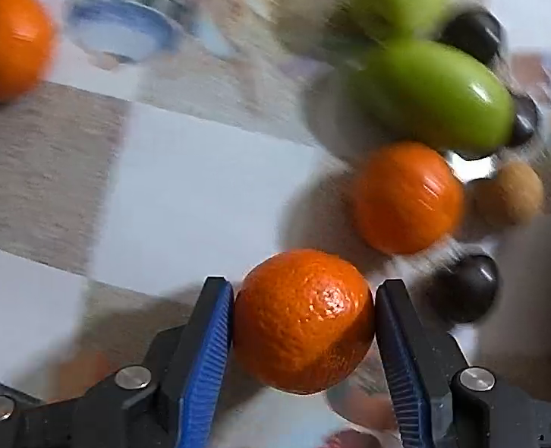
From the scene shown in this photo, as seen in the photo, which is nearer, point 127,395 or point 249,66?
point 127,395

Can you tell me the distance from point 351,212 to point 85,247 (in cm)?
9.2

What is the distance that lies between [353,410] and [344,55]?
13.2 centimetres

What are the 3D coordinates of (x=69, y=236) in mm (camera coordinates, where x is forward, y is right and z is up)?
(146, -69, -6)

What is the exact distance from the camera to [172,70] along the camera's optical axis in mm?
157

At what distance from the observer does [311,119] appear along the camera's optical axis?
6.48 inches

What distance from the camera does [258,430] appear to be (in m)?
0.150

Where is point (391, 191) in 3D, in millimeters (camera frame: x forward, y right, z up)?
(137, 35, 9)

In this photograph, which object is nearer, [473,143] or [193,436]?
[193,436]

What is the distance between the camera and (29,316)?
140 millimetres

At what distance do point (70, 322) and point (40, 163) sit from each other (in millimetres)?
55

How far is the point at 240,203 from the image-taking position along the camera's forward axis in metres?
0.157

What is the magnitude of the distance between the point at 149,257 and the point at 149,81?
0.201 ft

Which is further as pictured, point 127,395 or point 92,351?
point 92,351

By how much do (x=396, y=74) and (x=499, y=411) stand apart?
11.2 cm

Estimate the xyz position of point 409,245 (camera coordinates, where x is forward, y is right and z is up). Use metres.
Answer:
(0.142, 0.042, -0.007)

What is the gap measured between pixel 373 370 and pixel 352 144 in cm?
8.2

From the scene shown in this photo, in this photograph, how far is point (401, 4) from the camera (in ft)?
0.462

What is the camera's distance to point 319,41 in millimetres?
168

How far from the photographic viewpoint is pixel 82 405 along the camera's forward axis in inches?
2.78

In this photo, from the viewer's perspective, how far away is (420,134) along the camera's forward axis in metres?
0.152
